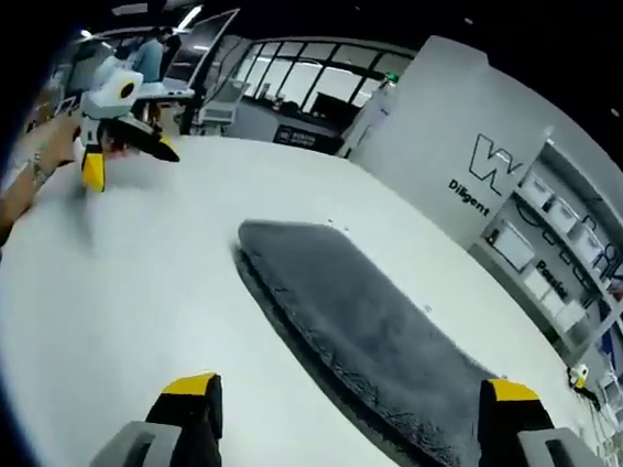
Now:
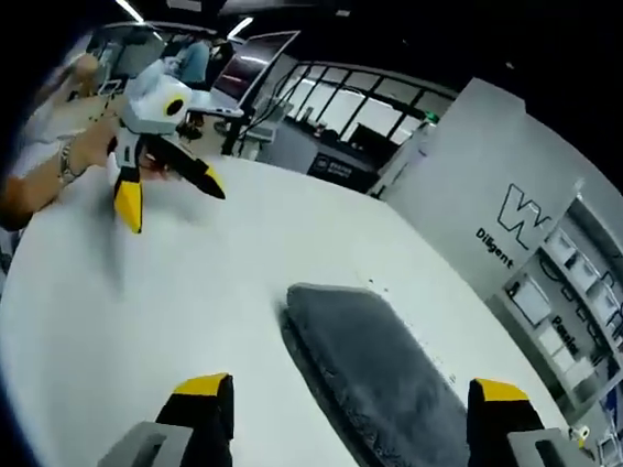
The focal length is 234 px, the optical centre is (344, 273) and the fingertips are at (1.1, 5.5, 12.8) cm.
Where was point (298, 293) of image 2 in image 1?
[248, 227]
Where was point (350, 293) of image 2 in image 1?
[304, 226]
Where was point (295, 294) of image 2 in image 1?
[245, 228]
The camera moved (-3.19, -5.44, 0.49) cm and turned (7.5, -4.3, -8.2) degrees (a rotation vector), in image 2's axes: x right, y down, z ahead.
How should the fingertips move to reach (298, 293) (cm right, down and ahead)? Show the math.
Same point in image 1: (248, 227)
Lens distortion: too large to triangulate
Depth ≈ 25.6 cm
Right of the camera = (x - centre x) * depth / focal length = (298 - 344) * 25.6 / 234 = -5.0 cm
Down from the camera = (y - centre y) * depth / focal length = (293 - 273) * 25.6 / 234 = 2.2 cm
Offset = (right, down, depth) - fingertips = (-5.0, 2.2, 25.6) - (1.1, 5.5, 12.8) = (-6.1, -3.3, 12.8) cm
Is that point where the fingertips would close? no
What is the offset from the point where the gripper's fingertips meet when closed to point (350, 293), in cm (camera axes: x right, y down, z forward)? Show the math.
Same point in image 1: (304, 226)
Lens distortion: small
With the camera's turn undone = (304, 226) rotated by (-7.5, 4.3, 8.2) degrees = (327, 254)
Parallax in y = 254 - 293 = -39 px
Pixels from centre = 254 - 273 = -19 px
Depth = (focal length * move down - pixels from centre * move ahead) / parallax = (234 * (-5.44) - (-19) * 0.49) / (-39) = (-1272.96 - (-9.31)) / (-39) = -1263.65 / (-39) = 32.4 cm
Right of the camera = (x - centre x) * depth / focal length = (350 - 344) * 32.4 / 234 = 0.8 cm
Down from the camera = (y - centre y) * depth / focal length = (293 - 273) * 32.4 / 234 = 2.8 cm
Offset = (right, down, depth) - fingertips = (0.8, 2.8, 32.4) - (1.1, 5.5, 12.8) = (-0.3, -2.7, 19.6) cm
Is that point where the fingertips would close? no
